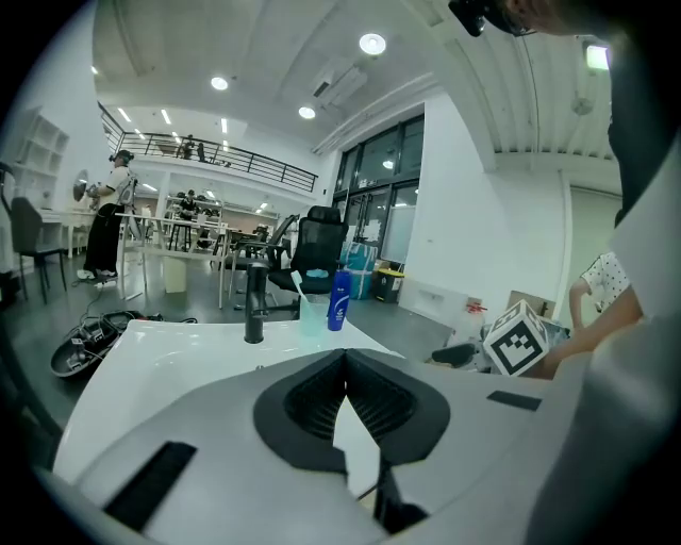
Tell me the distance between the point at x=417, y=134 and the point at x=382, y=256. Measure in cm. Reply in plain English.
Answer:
Measured point to point, the point at x=417, y=134 and the point at x=382, y=256 are 315.7cm apart.
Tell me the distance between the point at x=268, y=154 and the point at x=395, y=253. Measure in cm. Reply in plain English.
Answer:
Measured point to point, the point at x=268, y=154 and the point at x=395, y=253 are 536.7cm apart.
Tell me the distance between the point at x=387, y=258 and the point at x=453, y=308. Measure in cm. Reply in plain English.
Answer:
Measured point to point, the point at x=387, y=258 and the point at x=453, y=308 are 180.9cm apart.
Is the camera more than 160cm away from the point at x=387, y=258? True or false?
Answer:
True.
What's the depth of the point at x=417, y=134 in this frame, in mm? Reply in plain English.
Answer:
The point at x=417, y=134 sits 2972mm from the camera.
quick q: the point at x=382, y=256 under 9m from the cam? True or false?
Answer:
True.
